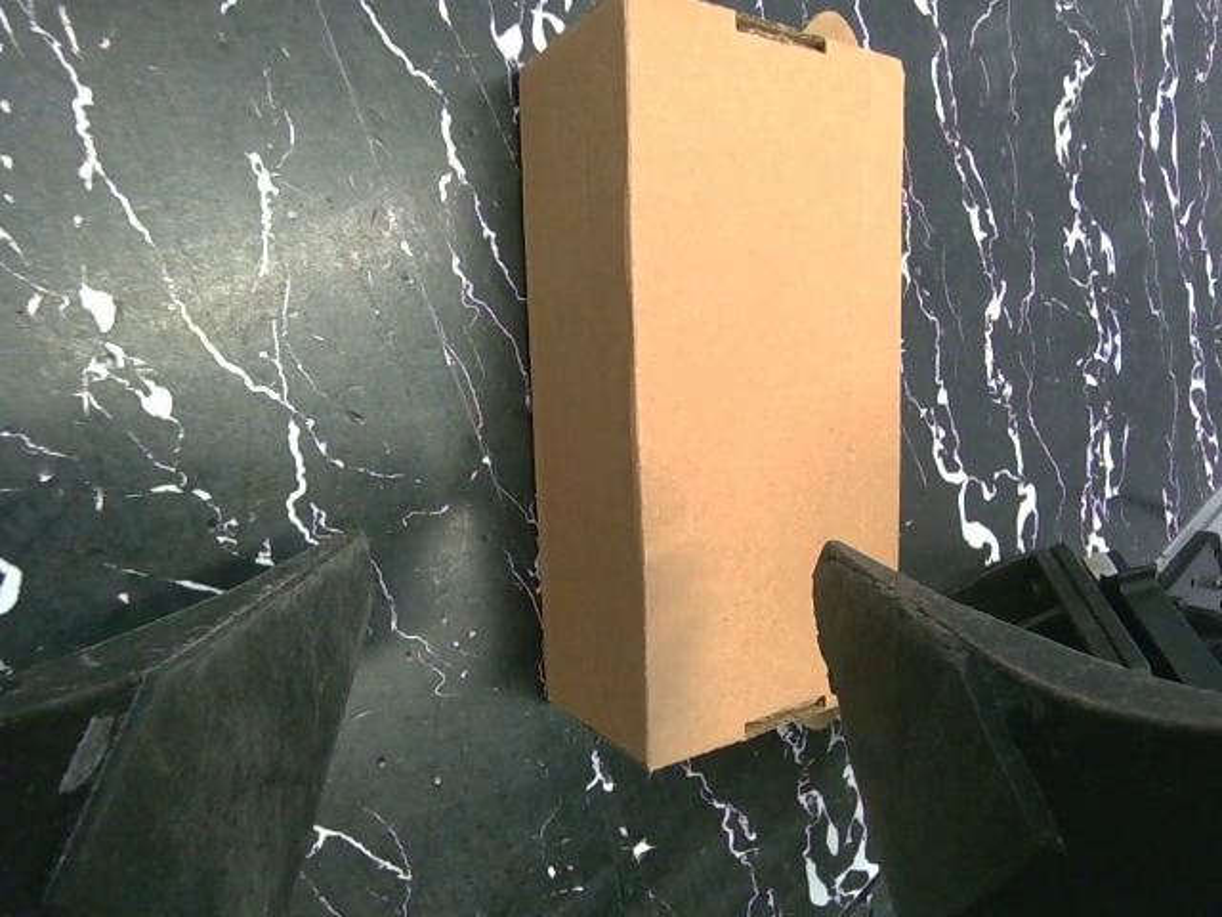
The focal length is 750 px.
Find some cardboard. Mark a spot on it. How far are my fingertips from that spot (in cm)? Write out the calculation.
Where the fingertips would meet: pixel (588, 559), depth ≈ 14.9 cm
Cardboard: pixel (711, 151), depth ≈ 17.5 cm
Ahead = object depth - fingertip depth = 17.5 - 14.9 = 2.6 cm
Right of the fingertips ≈ 2.9 cm
Down from the fingertips ≈ -9.2 cm
Distance = √(ahead² + right² + down²) = √(2.6² + 2.9² + (-9.2)²) = 10.0 cm
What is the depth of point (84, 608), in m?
0.157
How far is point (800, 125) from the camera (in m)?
0.187
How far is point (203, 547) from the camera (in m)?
0.169
